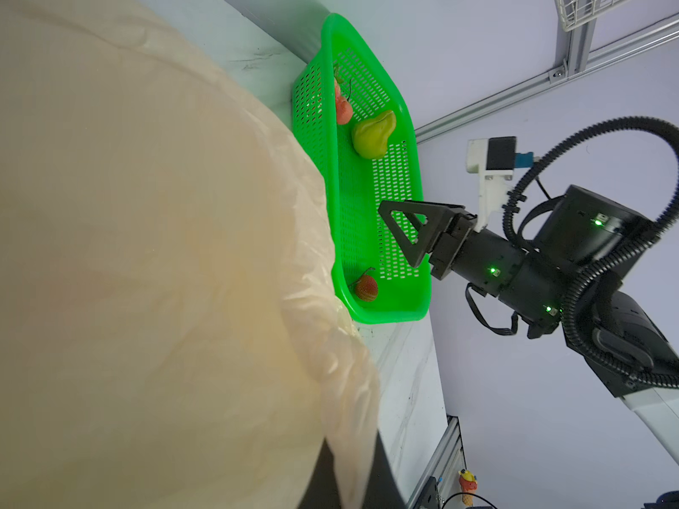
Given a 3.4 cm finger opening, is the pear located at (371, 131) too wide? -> yep
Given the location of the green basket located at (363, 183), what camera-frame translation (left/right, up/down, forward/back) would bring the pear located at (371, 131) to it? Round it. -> left 1 cm / down 8 cm / forward 4 cm
